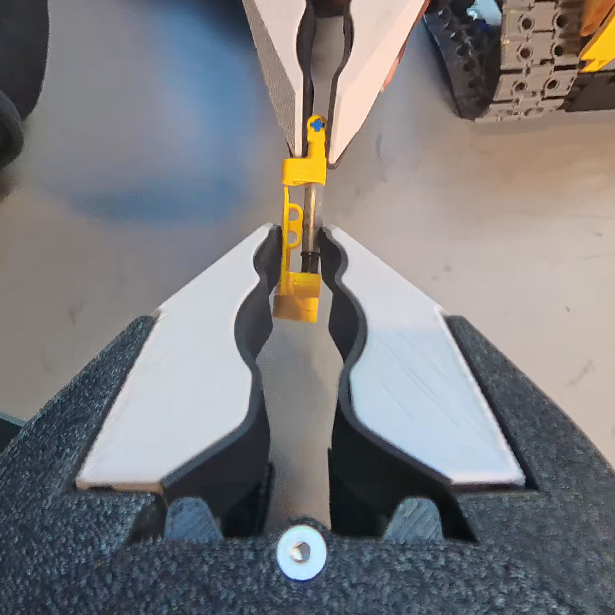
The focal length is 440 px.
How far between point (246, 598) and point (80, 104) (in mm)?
244

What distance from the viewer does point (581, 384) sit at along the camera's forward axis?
0.179 meters

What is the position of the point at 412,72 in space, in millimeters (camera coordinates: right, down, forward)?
(59, -135, 238)

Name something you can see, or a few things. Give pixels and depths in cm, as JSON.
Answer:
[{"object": "pale grey scuffed counter", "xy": [577, 253], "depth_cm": 20.1}]

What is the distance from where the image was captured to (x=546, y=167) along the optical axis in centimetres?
21.8

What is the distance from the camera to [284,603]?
5.1 centimetres

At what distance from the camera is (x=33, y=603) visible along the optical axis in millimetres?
51

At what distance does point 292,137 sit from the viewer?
0.150 metres

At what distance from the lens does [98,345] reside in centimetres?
17.6

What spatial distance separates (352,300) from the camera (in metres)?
0.100

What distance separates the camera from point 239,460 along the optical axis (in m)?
0.072

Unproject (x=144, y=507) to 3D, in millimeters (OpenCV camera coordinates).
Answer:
(-22, 26, 63)
